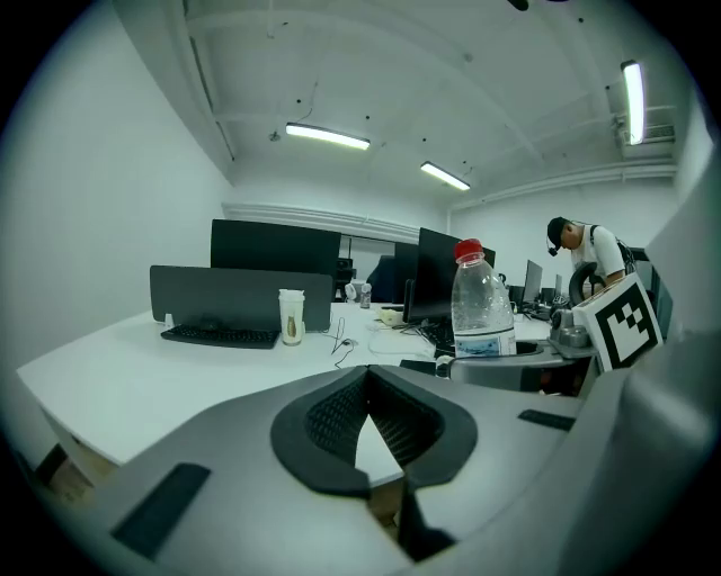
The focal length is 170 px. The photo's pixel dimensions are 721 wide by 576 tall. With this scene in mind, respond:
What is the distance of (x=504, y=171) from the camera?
252.7cm

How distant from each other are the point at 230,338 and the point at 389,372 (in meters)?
0.629

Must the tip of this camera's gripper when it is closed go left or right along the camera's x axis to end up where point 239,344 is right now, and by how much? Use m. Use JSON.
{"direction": "left", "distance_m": 0.417}

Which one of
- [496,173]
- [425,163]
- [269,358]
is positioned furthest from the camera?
[496,173]

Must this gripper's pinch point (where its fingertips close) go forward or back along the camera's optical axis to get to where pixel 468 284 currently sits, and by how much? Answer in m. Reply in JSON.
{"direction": "forward", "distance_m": 0.053}

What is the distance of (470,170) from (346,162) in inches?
102.83

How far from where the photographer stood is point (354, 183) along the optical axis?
3223 mm

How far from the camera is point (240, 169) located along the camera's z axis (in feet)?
7.983

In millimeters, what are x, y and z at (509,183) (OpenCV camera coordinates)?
(3041, -2139, 2557)

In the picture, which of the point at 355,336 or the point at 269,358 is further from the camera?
the point at 355,336

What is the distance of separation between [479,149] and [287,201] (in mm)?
3668

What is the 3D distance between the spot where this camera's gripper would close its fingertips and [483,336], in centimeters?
10.8

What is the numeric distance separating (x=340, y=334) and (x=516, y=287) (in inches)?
63.05

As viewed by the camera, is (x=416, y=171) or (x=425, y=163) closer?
(x=425, y=163)

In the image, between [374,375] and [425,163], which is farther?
[425,163]

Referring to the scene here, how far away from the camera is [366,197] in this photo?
334.8 cm

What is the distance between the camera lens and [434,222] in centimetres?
400.9

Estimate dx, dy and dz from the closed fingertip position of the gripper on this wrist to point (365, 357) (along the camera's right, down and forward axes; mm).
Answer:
(-1, 183, 431)

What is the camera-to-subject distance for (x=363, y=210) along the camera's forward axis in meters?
3.363

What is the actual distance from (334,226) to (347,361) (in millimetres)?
3134

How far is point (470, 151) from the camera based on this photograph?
232.1 cm

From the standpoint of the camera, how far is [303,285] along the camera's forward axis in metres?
0.654

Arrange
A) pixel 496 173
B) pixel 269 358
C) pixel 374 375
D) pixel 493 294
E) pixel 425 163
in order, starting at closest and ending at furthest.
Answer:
pixel 374 375 < pixel 493 294 < pixel 269 358 < pixel 425 163 < pixel 496 173

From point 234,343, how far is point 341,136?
8.526 feet

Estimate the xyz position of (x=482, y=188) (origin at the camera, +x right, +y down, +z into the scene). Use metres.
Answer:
(2.765, -2.281, 3.145)

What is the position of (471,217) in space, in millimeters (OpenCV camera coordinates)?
(2593, -1657, 3523)

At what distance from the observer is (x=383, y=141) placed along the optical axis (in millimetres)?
2443
